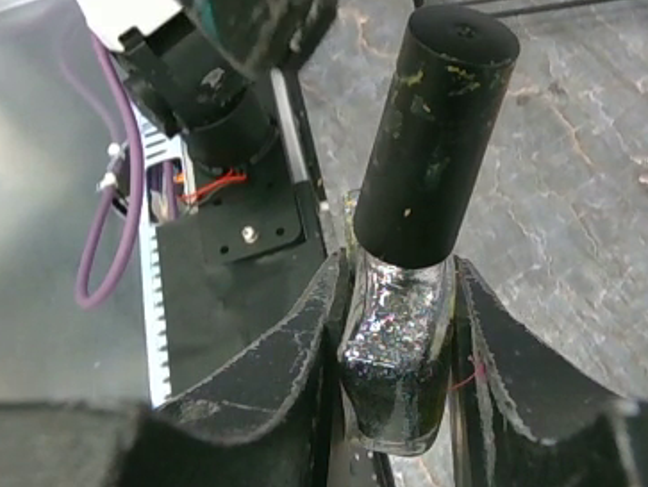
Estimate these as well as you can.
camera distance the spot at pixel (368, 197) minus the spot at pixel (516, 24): -43 centimetres.
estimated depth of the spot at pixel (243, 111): 48 centimetres.
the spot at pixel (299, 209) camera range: 50 centimetres.
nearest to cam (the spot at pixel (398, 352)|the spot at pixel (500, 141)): The spot at pixel (398, 352).
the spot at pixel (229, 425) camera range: 7 centimetres.
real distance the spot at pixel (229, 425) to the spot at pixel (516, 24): 52 centimetres.
